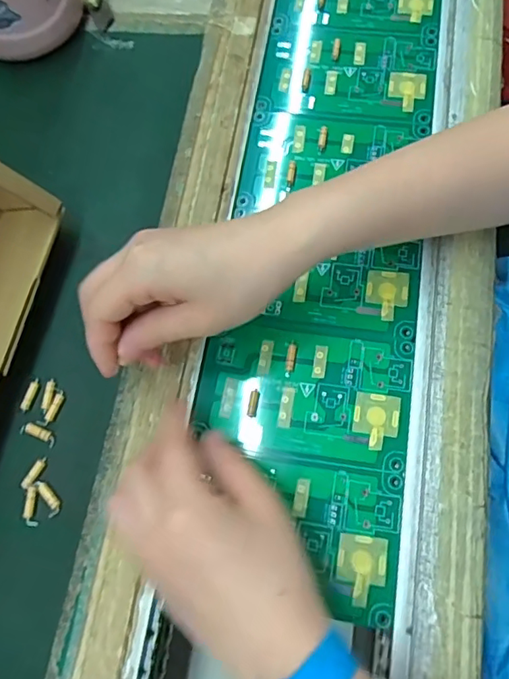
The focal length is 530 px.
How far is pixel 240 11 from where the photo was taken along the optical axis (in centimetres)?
41.7

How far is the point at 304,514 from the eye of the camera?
0.326 metres

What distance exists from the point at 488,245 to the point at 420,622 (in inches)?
9.13

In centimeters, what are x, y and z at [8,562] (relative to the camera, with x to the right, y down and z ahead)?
(-14.6, 13.3, 34.3)

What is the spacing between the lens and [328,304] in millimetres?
357

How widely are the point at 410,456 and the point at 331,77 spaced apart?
291 mm

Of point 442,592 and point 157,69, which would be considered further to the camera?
point 157,69

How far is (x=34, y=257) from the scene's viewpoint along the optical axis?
0.355 m

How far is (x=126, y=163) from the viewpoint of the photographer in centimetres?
38.9

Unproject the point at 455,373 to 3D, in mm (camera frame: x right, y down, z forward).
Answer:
(126, 21, 321)

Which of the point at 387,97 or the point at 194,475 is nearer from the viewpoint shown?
the point at 194,475

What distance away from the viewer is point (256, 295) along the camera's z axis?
0.284m

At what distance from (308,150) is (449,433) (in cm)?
22.7

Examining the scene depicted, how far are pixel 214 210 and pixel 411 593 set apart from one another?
0.274m

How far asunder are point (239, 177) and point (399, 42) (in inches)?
6.87

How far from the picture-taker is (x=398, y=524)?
31.6cm

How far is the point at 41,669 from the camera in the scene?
1.040 feet

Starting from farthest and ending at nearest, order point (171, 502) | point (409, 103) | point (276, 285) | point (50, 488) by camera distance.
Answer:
1. point (409, 103)
2. point (50, 488)
3. point (276, 285)
4. point (171, 502)

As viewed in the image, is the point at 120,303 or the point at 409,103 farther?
the point at 409,103

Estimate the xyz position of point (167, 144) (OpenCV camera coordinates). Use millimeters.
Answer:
(-64, -145, 390)

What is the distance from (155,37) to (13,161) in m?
0.149

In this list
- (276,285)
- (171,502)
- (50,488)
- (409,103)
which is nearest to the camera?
(171,502)

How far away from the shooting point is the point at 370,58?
401mm
